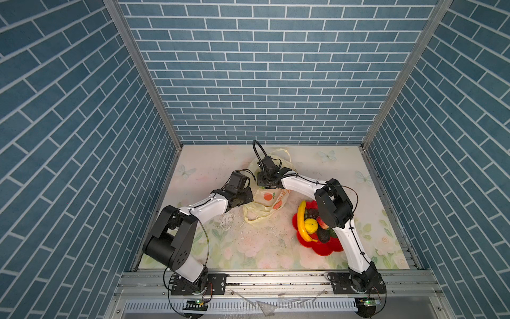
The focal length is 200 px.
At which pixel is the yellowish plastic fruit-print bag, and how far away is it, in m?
(266, 202), 0.982 m
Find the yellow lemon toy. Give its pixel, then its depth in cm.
(311, 225), 84.4 cm
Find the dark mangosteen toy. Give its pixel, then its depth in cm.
(309, 213), 89.0 cm
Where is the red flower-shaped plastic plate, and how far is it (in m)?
(327, 248), 0.807 m
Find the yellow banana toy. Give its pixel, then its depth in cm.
(301, 212), 87.2 cm
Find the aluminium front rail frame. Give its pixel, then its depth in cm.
(247, 296), 73.2 cm
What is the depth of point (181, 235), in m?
0.45
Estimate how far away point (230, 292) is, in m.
0.73
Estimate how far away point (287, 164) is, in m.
1.02
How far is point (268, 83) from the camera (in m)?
0.96
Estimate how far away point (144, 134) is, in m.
0.93
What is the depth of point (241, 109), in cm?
107.4
